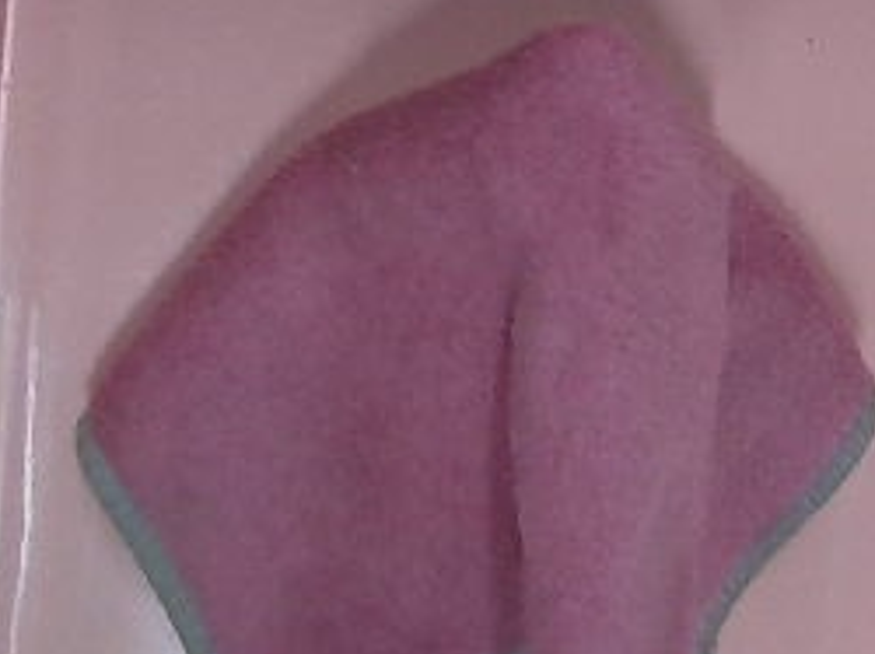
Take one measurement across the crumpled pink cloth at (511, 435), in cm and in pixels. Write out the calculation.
True size ≈ 14.4 cm
Edges: (169, 619), (823, 269)
Size in the image = √((823 - 169)² + (619 - 269)²) = 742 px
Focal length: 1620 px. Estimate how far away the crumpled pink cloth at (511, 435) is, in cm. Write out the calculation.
Depth = focal length · true size / size in the image = 1620 · 14.4 / 742 = 31.4 cm
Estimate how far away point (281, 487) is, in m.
0.302
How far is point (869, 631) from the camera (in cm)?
35.0
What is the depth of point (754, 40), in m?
0.324
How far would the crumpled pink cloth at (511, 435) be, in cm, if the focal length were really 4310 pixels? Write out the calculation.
Depth = focal length · true size / size in the image = 4310 · 14.4 / 742 = 83.6 cm
